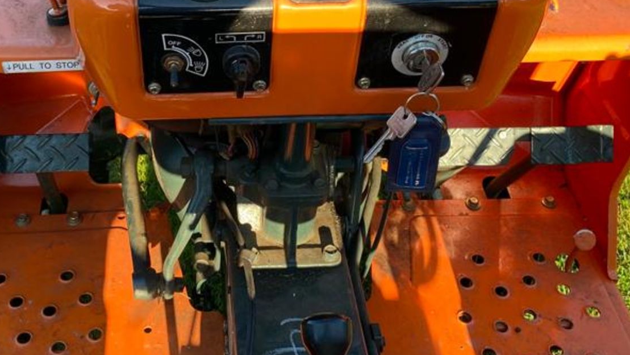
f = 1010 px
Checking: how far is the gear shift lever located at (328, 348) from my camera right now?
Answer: 30.3 in
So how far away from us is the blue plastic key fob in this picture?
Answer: 32.0 in
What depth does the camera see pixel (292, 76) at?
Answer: 30.3 in
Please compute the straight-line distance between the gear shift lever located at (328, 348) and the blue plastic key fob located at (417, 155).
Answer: 6.7 in
